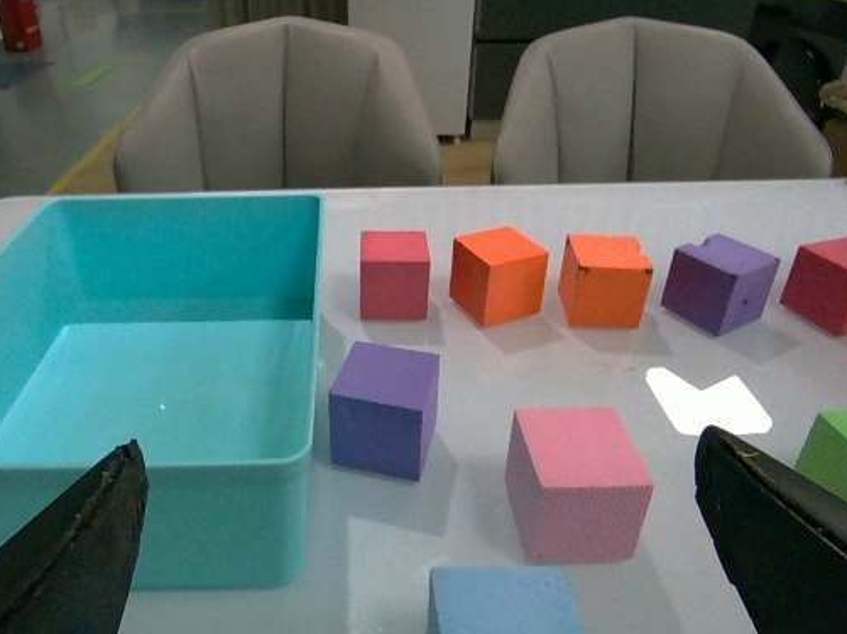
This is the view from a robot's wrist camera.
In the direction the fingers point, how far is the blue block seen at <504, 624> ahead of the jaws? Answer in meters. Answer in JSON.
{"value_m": 0.094}
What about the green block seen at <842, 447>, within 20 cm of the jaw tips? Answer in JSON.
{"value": false}
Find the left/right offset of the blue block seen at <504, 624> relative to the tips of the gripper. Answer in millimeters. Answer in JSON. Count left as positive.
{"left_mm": -59}
